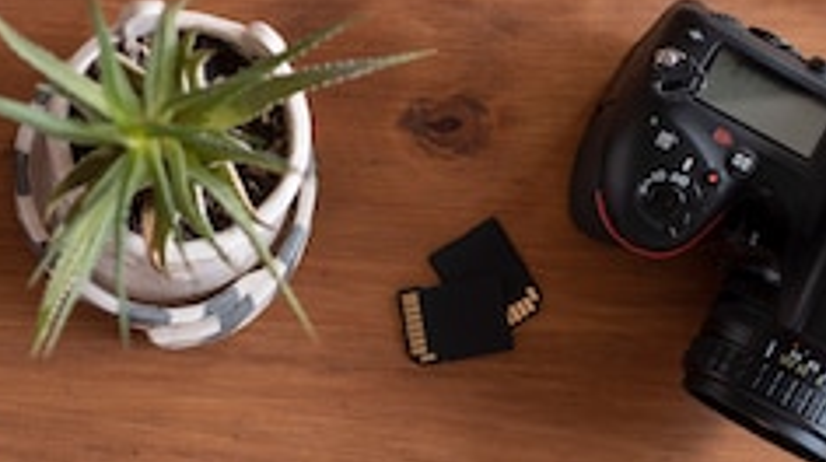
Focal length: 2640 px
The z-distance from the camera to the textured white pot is 28 in.
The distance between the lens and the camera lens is 29 in.
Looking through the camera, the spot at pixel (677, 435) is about 31 in away.
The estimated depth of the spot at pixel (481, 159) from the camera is 31 in.
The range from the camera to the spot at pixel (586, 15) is 31 in.
